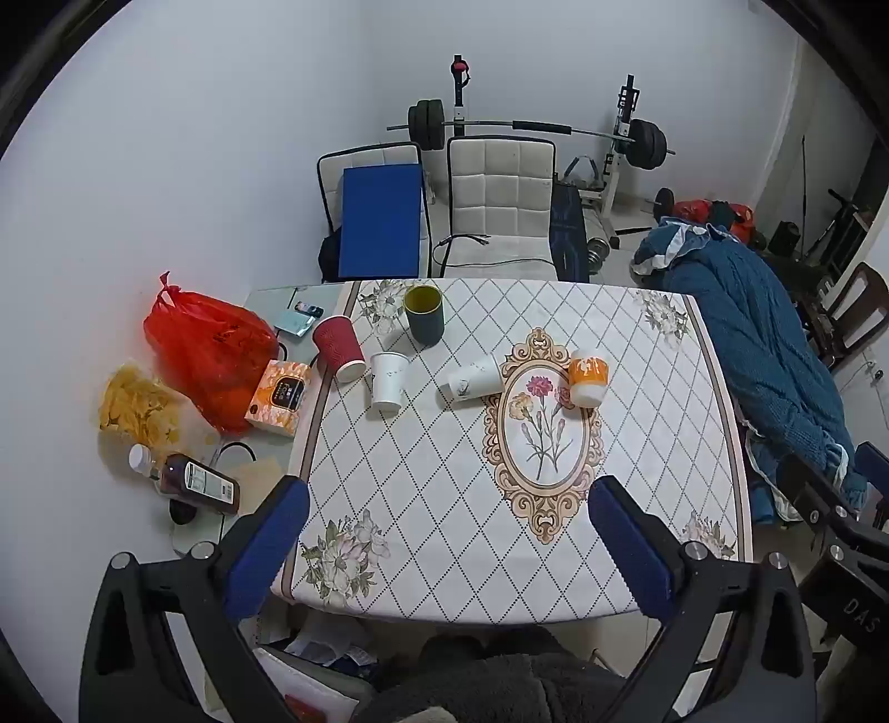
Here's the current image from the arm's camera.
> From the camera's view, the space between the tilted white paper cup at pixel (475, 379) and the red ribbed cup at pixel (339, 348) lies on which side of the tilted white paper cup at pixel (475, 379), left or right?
left
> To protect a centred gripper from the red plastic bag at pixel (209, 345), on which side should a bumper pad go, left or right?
left
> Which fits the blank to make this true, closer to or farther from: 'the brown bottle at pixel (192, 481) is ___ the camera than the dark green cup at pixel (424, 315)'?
closer to
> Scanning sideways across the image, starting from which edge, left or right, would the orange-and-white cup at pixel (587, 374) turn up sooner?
right
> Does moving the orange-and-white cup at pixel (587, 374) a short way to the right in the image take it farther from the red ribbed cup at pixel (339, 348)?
yes
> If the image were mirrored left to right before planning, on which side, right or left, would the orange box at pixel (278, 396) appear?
right
